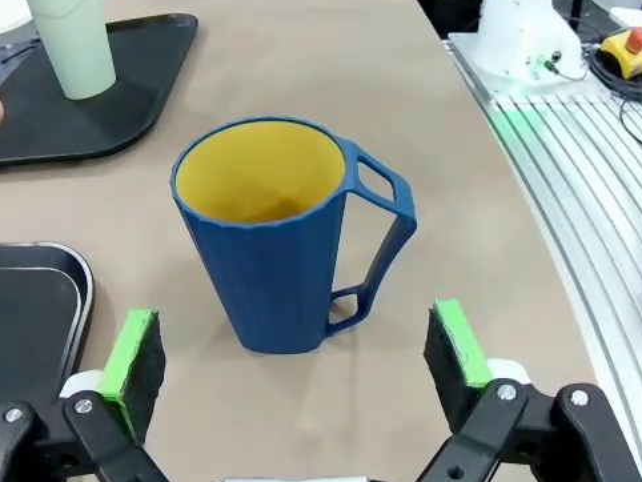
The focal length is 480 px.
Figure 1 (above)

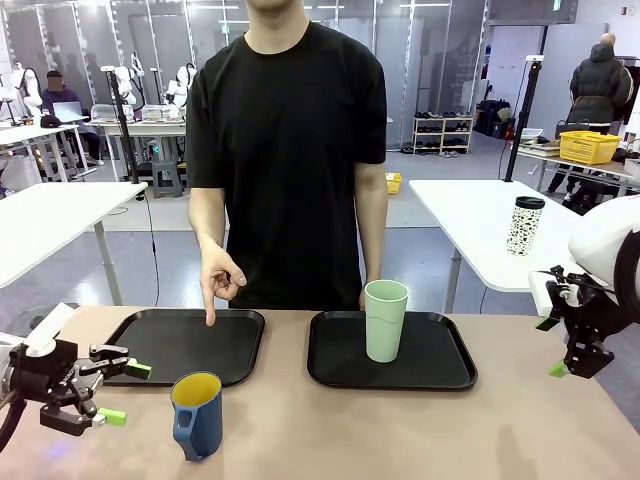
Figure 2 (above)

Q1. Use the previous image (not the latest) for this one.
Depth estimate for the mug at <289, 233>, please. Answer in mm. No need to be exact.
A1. Approximately 186 mm.

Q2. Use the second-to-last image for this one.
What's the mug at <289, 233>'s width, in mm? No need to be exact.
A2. Around 99 mm, I'd say.

